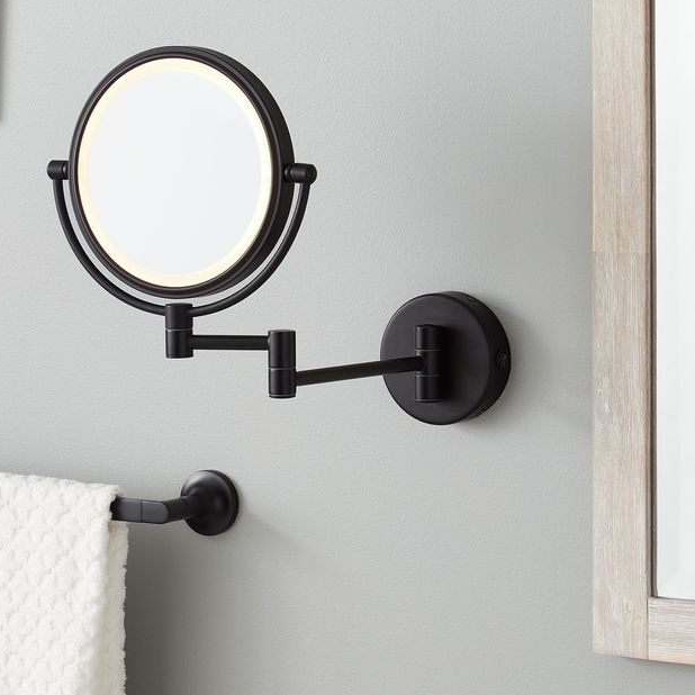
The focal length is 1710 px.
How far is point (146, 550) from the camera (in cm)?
171.1
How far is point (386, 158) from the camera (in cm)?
160.6
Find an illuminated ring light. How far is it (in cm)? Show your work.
Location: (262, 144)
Opposite edges: (183, 297), (188, 47)
Size in the image = sqrt((188 - 183)^2 + (297 - 47)^2) = 250 px
Physical size: about 21.0 cm
Distance = focal length * physical size / size in the image = 1710 * 21.0 / 250 = 143.6 cm
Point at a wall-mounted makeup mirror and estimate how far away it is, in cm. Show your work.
Location: (234, 226)
Opposite edges: (82, 111), (480, 412)
Size in the image = sqrt((480 - 82)^2 + (412 - 111)^2) = 499 px
Physical size: about 42.3 cm
Distance = focal length * physical size / size in the image = 1710 * 42.3 / 499 = 145.0 cm
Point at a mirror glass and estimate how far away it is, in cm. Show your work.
Location: (173, 172)
Opposite edges: (169, 57), (180, 287)
Size in the image = sqrt((180 - 169)^2 + (287 - 57)^2) = 230 px
Physical size: about 19.5 cm
Distance = focal length * physical size / size in the image = 1710 * 19.5 / 230 = 145.0 cm
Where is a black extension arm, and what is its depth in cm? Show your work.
Location: (287, 355)
Opposite edges: (165, 337), (440, 373)
Size in the image = sqrt((440 - 165)^2 + (373 - 337)^2) = 277 px
Physical size: about 23.0 cm
Distance = focal length * physical size / size in the image = 1710 * 23.0 / 277 = 142.0 cm
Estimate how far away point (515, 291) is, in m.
1.556
